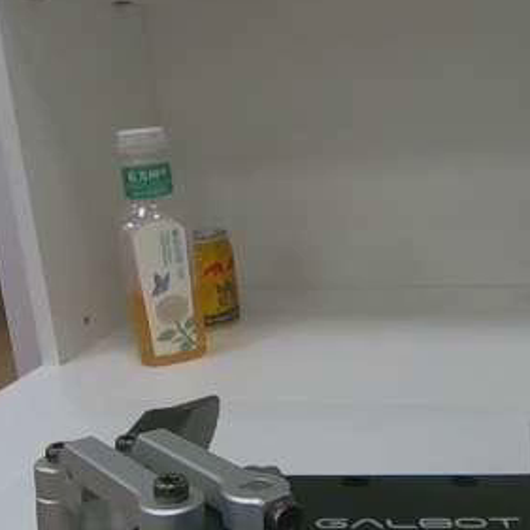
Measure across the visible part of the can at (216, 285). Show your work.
Real span ≈ 9.2 cm
Edges: (211, 228), (220, 322)
Span in pixels = √((220 − 211)² + (322 − 228)²) = 94 px
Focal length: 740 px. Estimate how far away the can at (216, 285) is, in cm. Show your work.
Depth = focal length × real span ÷ span in pixels = 740 × 9.2 ÷ 94 = 72.4 cm
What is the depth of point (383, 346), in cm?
65.2
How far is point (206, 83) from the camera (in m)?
0.821
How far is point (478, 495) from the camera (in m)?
0.140
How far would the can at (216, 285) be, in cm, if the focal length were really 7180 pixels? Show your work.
Depth = focal length × real span ÷ span in pixels = 7180 × 9.2 ÷ 94 = 702.7 cm
